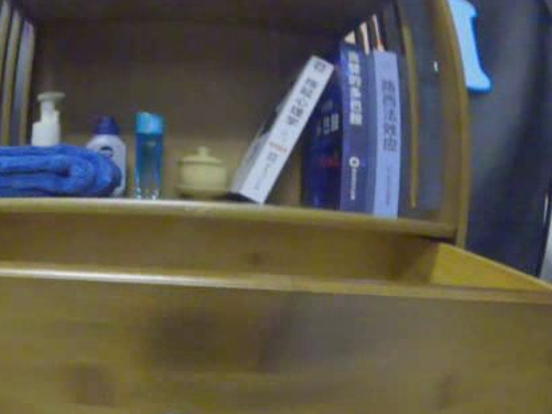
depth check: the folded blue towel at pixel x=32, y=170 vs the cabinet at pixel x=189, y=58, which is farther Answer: The cabinet.
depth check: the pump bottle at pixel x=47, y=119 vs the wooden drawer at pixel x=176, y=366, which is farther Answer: The pump bottle.
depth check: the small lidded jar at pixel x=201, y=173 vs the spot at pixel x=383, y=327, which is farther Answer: The small lidded jar at pixel x=201, y=173.
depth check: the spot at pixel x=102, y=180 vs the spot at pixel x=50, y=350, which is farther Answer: The spot at pixel x=102, y=180.
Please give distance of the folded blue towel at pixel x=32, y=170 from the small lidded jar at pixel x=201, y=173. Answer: 25.4 cm.
